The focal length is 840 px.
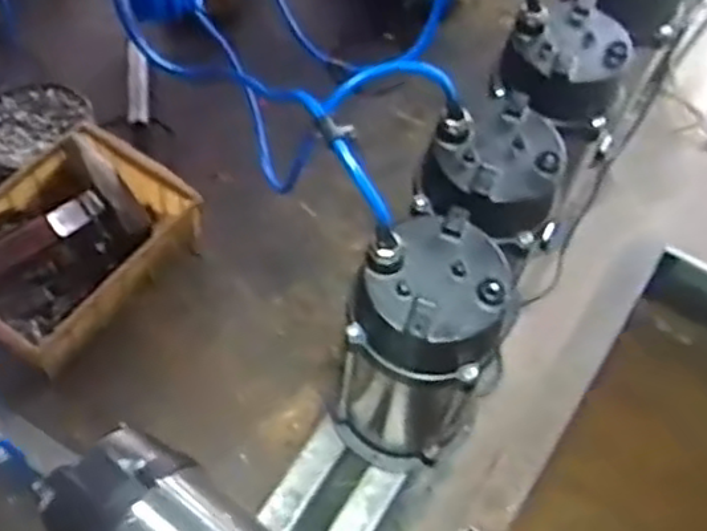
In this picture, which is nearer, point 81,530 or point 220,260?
point 81,530

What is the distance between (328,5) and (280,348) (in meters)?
0.567

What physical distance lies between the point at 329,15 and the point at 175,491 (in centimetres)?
77.2

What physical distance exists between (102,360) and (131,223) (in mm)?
155

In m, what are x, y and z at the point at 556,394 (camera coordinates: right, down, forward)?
(0.208, 0.133, 0.871)

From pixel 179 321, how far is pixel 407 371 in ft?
1.010

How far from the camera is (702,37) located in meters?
2.335

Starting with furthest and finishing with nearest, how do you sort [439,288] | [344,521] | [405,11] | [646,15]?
[405,11], [646,15], [344,521], [439,288]

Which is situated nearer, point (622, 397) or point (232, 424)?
point (232, 424)

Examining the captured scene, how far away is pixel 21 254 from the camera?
802 millimetres

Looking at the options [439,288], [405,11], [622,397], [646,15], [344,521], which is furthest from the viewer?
[405,11]

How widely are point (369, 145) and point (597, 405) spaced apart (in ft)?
1.355

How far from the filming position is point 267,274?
3.146 ft

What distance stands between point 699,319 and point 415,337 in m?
0.536

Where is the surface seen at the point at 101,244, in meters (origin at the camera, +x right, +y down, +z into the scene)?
(-0.268, -0.022, 0.880)

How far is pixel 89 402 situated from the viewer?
799 mm

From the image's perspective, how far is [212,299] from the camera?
2.883ft

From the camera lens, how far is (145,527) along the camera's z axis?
650mm

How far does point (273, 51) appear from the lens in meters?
1.142

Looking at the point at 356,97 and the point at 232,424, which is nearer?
the point at 232,424

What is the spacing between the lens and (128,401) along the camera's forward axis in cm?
78.5

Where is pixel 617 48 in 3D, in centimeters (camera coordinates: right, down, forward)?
(23.9, -19.7, 77.0)

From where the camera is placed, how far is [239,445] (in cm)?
79.6
